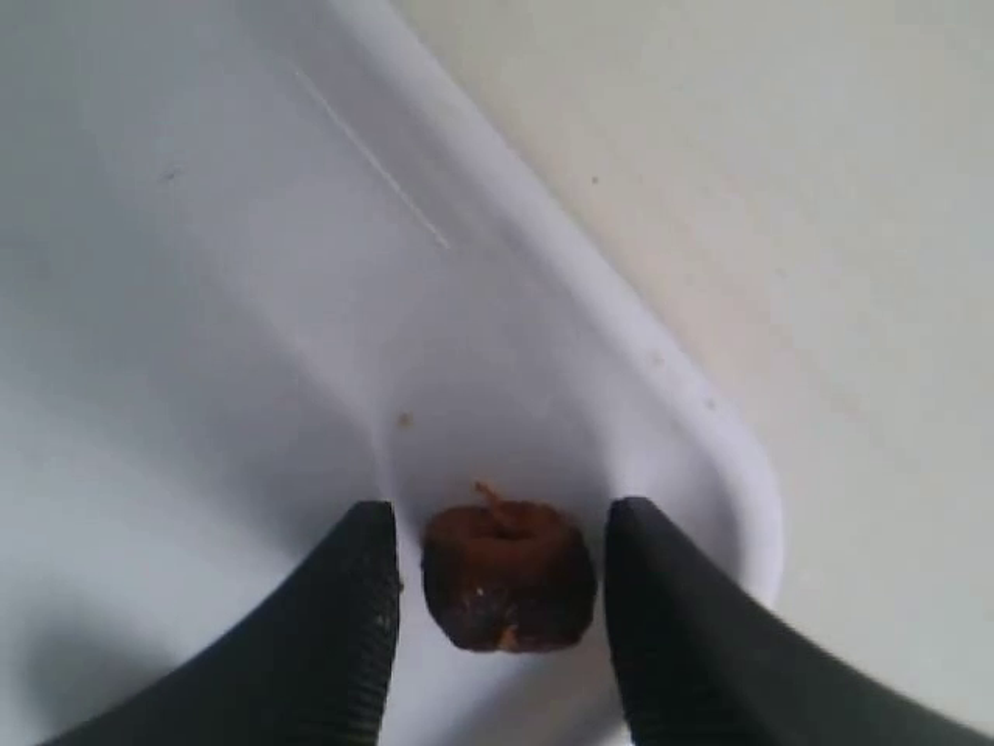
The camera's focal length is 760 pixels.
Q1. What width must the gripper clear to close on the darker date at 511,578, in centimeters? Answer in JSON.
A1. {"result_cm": 2.6}

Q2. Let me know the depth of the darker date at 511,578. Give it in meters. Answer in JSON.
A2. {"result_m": 0.109}

